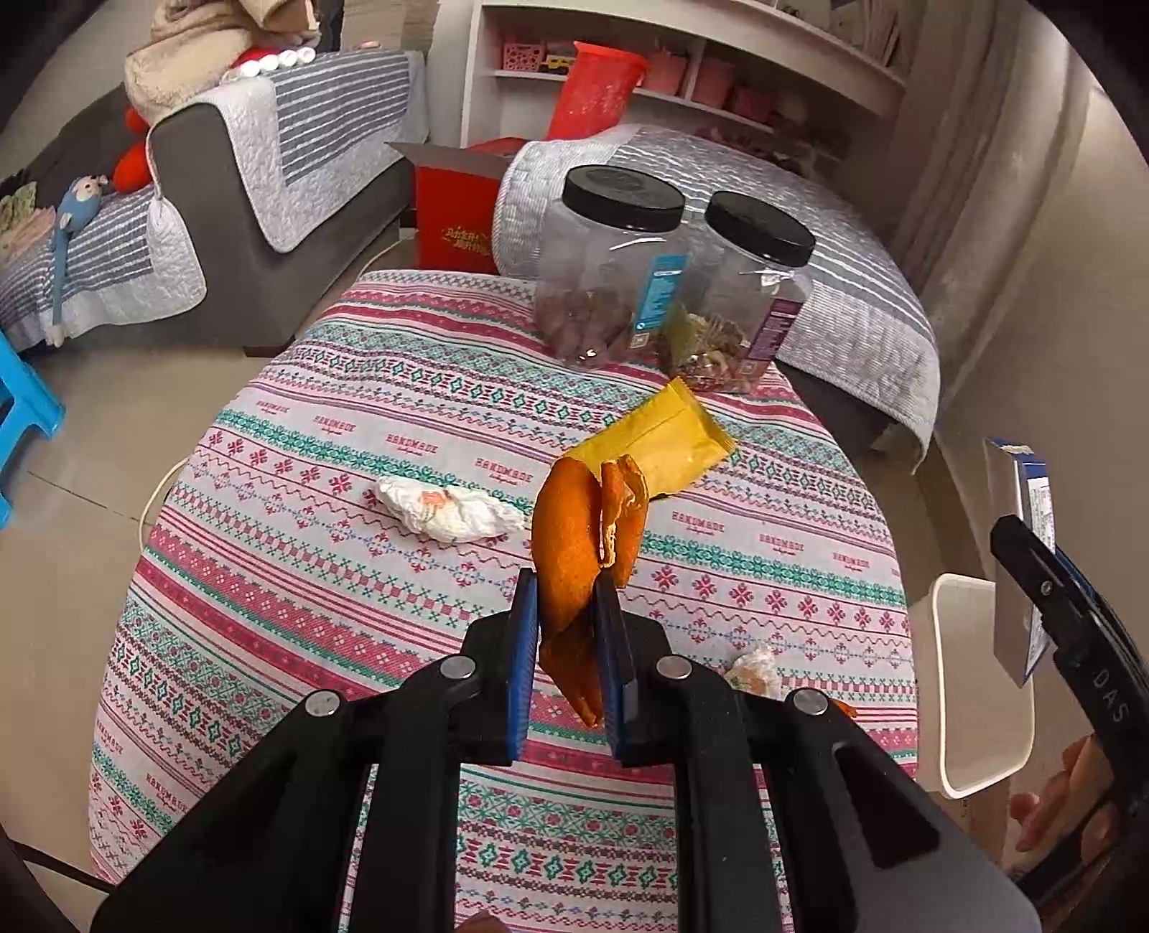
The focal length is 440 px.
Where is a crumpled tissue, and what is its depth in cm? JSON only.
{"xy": [449, 508], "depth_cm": 25.8}
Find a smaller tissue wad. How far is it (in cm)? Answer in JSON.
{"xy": [751, 664], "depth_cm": 23.2}
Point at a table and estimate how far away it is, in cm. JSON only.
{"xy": [302, 517], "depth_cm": 26.4}
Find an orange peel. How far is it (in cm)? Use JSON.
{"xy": [575, 539], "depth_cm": 11.5}
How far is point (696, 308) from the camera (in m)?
0.34
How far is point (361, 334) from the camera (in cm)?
36.9
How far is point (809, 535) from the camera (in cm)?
31.3
